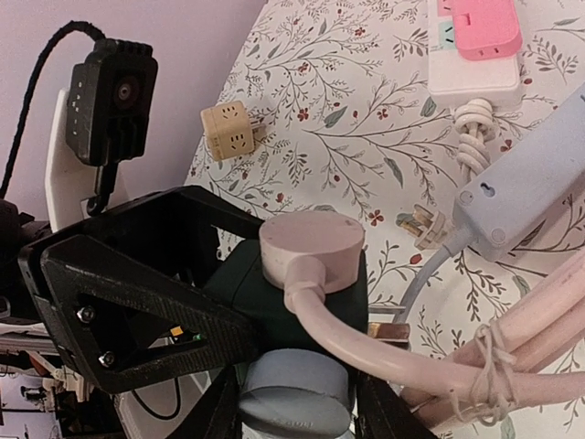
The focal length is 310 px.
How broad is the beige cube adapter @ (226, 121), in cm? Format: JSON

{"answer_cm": 5.8}

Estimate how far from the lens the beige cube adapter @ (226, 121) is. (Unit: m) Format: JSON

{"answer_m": 0.370}

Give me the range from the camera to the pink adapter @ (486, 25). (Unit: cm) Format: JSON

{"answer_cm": 17.6}

